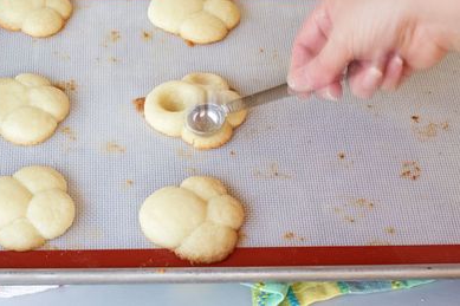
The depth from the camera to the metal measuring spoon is 77.1cm.
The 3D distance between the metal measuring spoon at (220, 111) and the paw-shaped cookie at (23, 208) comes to 16.4cm.
